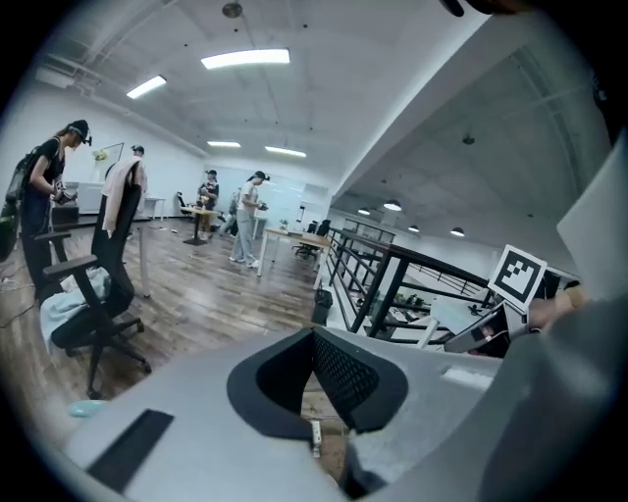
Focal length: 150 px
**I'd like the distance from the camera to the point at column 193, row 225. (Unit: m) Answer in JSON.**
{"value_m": 4.11}

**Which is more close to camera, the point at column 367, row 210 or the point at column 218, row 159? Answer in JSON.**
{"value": "point at column 218, row 159"}

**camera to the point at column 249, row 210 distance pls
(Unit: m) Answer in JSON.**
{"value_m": 2.29}

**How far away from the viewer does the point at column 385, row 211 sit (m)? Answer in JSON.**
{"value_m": 6.83}

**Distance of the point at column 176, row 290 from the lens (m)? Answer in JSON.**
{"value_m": 1.24}

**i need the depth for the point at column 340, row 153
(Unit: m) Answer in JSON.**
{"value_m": 4.54}

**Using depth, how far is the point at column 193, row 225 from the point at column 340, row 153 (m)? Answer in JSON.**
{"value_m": 5.55}

